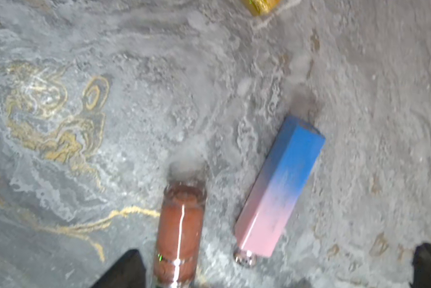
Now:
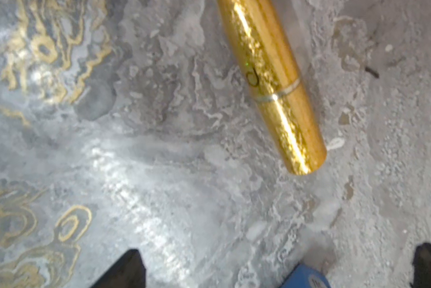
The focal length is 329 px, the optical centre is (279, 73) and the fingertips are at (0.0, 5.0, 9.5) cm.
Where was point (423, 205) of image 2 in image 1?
[384, 50]
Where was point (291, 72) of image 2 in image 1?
out of view
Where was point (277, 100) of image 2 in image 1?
out of view
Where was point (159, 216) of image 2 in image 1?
[162, 80]
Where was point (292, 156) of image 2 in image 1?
out of view
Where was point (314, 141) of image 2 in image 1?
out of view
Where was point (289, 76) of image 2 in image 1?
out of view
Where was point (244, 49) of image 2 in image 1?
out of view
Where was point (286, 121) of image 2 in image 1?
out of view
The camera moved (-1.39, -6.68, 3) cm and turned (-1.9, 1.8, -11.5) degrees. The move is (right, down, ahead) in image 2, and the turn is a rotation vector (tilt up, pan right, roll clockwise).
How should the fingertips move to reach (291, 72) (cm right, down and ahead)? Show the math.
In image 1: out of view, so can't triangulate
Depth ≈ 10.8 cm
Right of the camera = (x - centre x) · depth / focal length = (291 - 279) · 10.8 / 329 = 0.4 cm
Down from the camera = (y - centre y) · depth / focal length = (72 - 73) · 10.8 / 329 = 0.0 cm
From the fingertips = (right, down, depth) - fingertips = (0.4, 0.0, 10.8) - (0.0, 5.0, 9.5) = (0.4, -5.0, 1.3) cm
Between the fingers? no
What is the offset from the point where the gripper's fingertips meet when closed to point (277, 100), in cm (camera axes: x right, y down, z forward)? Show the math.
In image 1: out of view, so can't triangulate
Depth ≈ 10.8 cm
Right of the camera = (x - centre x) · depth / focal length = (277 - 279) · 10.8 / 329 = -0.1 cm
Down from the camera = (y - centre y) · depth / focal length = (100 - 73) · 10.8 / 329 = 0.9 cm
From the fingertips = (right, down, depth) - fingertips = (-0.1, 0.9, 10.8) - (0.0, 5.0, 9.5) = (-0.1, -4.1, 1.3) cm
Between the fingers? no
